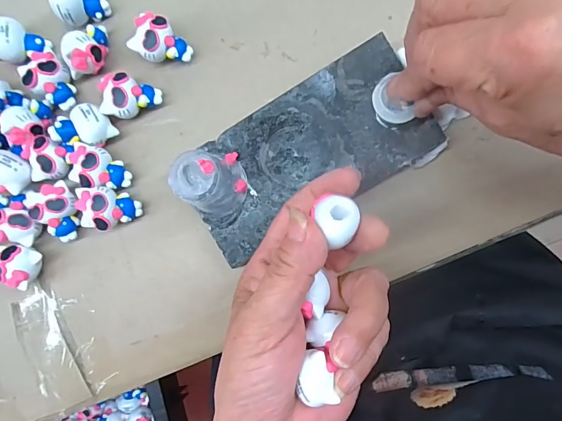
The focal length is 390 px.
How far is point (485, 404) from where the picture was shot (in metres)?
0.176

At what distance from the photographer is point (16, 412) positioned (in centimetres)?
26.1

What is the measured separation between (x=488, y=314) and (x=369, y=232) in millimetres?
136

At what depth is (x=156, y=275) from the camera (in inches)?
9.98

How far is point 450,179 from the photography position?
241 millimetres

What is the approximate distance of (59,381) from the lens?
0.848ft

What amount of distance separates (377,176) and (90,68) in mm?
189

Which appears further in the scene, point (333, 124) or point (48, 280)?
point (48, 280)

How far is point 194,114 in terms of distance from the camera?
26.3 cm

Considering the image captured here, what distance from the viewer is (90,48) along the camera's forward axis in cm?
25.4

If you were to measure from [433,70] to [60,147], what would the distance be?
21.8 cm

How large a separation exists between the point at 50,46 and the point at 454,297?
1.035ft

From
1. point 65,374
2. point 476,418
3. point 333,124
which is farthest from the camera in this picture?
point 65,374

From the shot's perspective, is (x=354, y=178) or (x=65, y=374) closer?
(x=354, y=178)

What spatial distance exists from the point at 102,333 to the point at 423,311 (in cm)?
21.7

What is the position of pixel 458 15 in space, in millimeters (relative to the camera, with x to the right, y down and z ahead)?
(70, -76, 155)

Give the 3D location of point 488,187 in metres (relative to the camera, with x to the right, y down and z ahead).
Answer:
(0.133, -0.014, 0.242)

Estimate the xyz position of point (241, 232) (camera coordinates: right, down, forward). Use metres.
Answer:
(-0.023, 0.014, 0.236)

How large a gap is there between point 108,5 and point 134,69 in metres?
0.042

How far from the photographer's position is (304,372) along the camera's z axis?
171 mm

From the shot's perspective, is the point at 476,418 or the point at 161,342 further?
the point at 161,342

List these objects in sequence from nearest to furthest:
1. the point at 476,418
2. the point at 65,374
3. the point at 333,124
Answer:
the point at 476,418, the point at 333,124, the point at 65,374

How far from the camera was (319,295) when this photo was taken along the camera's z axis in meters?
0.186
